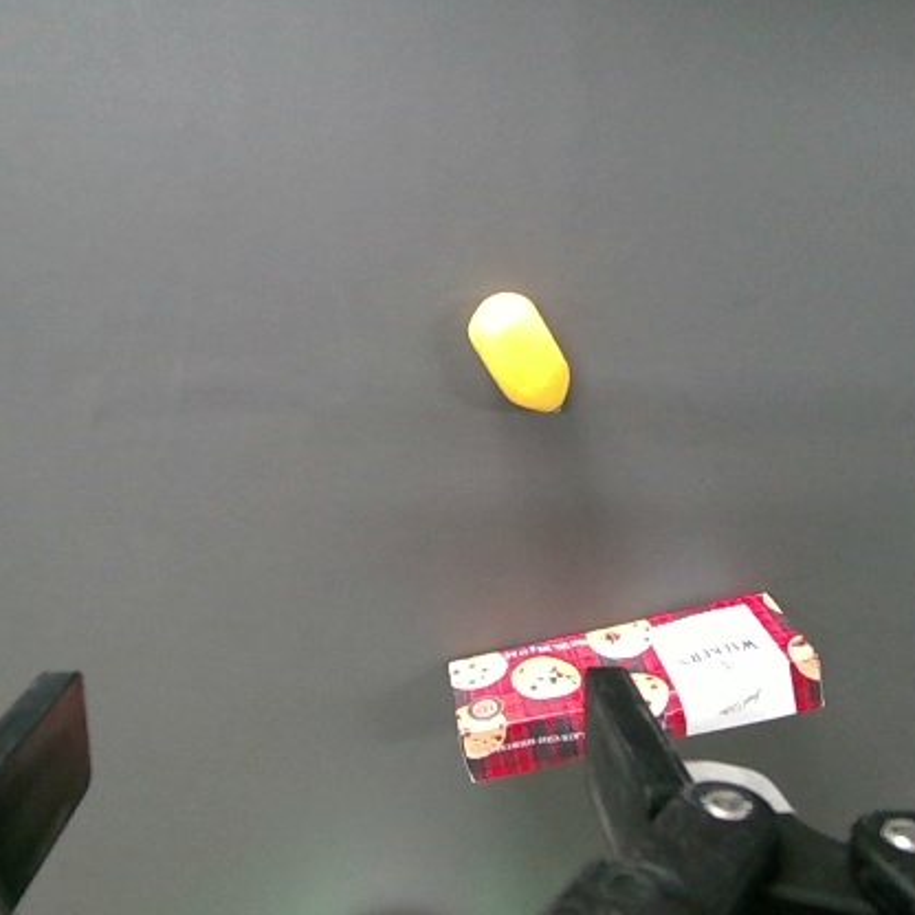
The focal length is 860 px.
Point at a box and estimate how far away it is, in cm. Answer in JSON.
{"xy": [715, 667], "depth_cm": 55.6}
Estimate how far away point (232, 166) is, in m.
0.556
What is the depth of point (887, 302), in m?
0.579
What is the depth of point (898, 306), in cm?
57.9
